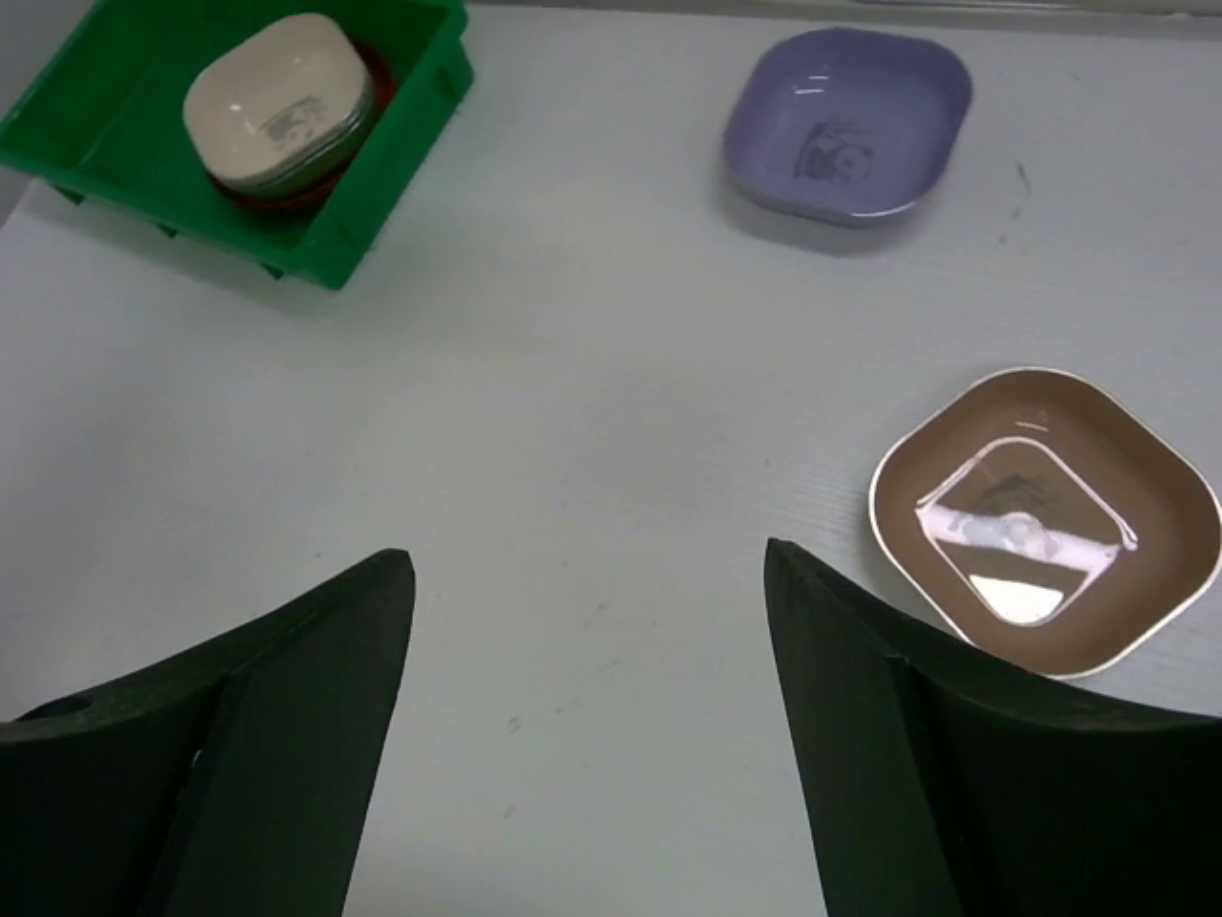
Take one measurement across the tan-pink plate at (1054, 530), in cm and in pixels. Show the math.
True span ≈ 13.9 cm
Edge pixels: (945, 616), (1147, 426)
Span in the image = √((1147 - 945)² + (616 - 426)²) = 277 px
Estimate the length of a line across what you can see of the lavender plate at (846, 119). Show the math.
True span ≈ 14.0 cm
Edge pixels: (740, 99), (951, 148)
Span in the image = √((951 - 740)² + (148 - 99)²) = 217 px
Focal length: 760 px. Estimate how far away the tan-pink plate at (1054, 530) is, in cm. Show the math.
Distance = focal length × true span / span in the image = 760 × 13.9 / 277 = 38.1 cm
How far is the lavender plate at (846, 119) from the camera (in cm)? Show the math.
Distance = focal length × true span / span in the image = 760 × 14.0 / 217 = 49.0 cm
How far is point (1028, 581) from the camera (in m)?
0.392
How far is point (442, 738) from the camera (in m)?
0.436
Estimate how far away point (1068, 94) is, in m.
0.488
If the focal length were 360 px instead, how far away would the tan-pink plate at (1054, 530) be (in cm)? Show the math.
Distance = focal length × true span / span in the image = 360 × 13.9 / 277 = 18.1 cm
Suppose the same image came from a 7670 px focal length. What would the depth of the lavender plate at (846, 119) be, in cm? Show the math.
Distance = focal length × true span / span in the image = 7670 × 14.0 / 217 = 494.8 cm
